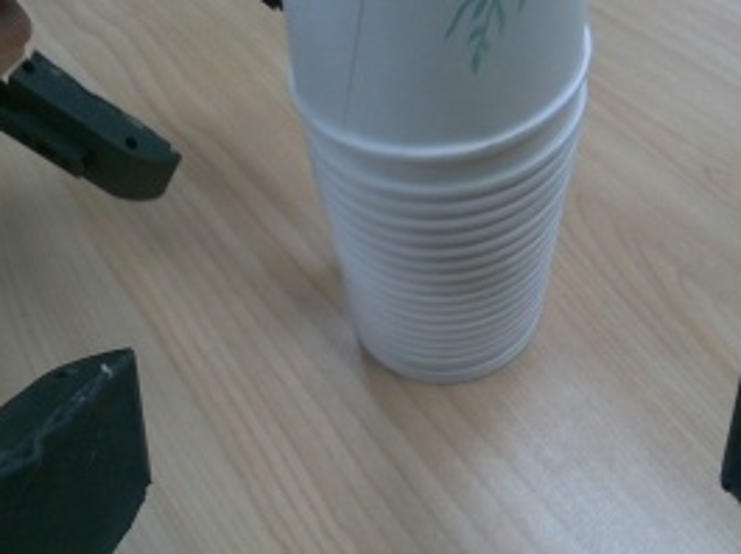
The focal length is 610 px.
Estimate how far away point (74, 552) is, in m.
0.070
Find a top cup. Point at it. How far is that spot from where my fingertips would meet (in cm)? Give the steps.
Where the fingertips would meet: at (426, 382), depth ≈ 11.2 cm
Top cup: at (406, 65), depth ≈ 11.4 cm
Ahead = object depth − fingertip depth = 11.4 − 11.2 = 0.2 cm
Right of the fingertips ≈ -0.4 cm
Down from the fingertips ≈ -5.9 cm
Distance = √(ahead² + right² + down²) = √(0.2² + (-0.4)² + (-5.9)²) = 5.9 cm
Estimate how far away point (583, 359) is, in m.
0.219
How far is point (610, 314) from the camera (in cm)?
22.6
